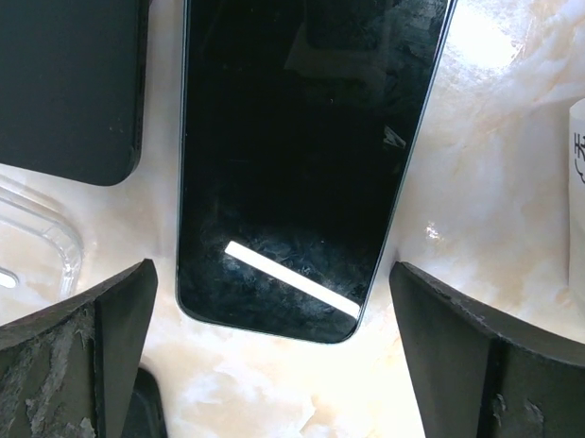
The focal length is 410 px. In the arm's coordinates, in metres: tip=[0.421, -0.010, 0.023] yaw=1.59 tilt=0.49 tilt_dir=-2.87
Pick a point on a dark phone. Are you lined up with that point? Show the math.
Dark phone: at (14, 60)
Spot straight below the gripper: (272, 270)
Offset right in the picture ≈ -0.076 m
Offset up in the picture ≈ 0.071 m
Picture right, in the arm's axes = (cos(yaw), sin(yaw)) = (cos(1.59), sin(1.59)) = (-0.019, 1.000)
Picture up, in the arm's axes = (-sin(yaw), cos(yaw)) = (-1.000, -0.019)
Move = offset right × picture right + offset up × picture up = -0.076 × (-0.019, 1.000) + 0.071 × (-1.000, -0.019) = (-0.070, -0.077) m
Target = tip + move = (0.421, -0.010) + (-0.070, -0.077) = (0.351, -0.087) m
Distance to move = √((-0.070)² + (-0.077)²) = 0.104 m
Lined up (within 0.02 m)? 0.104 ≥ 0.02, so no
